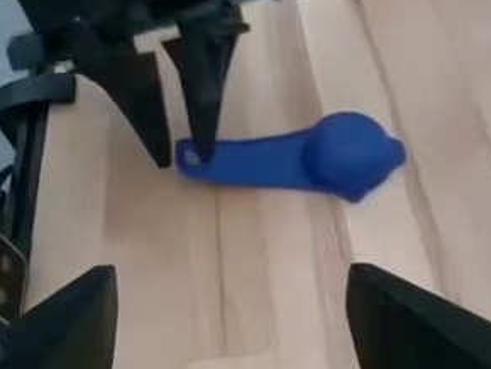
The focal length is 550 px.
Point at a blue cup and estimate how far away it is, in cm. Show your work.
Pixel: (300, 158)
Edges: (176, 157), (405, 157)
Apparent span = 405 - 176 = 229 px
Actual span ≈ 13.3 cm
Depth = focal length * actual span / apparent span = 550 * 13.3 / 229 = 31.9 cm
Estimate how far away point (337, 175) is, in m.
0.308
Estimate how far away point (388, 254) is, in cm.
29.1
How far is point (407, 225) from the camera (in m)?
0.299
